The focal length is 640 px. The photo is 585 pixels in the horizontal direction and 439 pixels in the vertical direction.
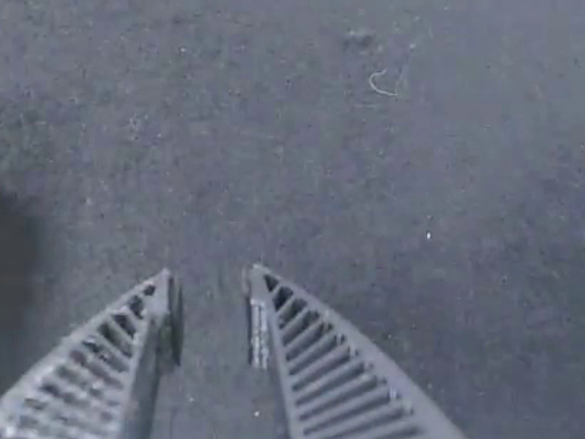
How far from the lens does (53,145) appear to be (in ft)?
0.664

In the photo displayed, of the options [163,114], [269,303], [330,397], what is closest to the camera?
[330,397]

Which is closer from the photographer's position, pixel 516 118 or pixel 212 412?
pixel 212 412

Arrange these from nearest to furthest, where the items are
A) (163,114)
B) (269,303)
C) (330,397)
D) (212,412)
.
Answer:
(330,397) → (269,303) → (212,412) → (163,114)

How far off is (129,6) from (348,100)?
88 millimetres

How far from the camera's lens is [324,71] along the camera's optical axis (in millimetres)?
227

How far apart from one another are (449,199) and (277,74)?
0.072 m

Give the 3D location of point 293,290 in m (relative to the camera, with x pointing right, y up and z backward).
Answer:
(0.000, -0.014, -0.124)

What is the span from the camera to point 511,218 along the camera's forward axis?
0.208 m

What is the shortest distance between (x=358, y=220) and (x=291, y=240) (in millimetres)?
22

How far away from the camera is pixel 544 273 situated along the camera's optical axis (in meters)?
0.201

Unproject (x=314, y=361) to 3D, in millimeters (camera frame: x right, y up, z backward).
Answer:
(4, -23, -106)

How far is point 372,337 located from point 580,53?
0.136 metres

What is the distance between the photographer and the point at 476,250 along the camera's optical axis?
7.95 inches

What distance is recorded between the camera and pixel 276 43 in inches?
9.08

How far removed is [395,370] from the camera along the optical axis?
0.101 metres

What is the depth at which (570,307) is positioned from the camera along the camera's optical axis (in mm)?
197

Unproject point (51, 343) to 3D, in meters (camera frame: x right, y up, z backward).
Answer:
(-0.067, -0.034, -0.174)

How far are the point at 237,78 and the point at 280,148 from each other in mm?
32

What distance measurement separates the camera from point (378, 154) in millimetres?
214

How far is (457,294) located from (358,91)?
0.077 m

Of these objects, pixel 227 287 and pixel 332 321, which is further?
pixel 227 287
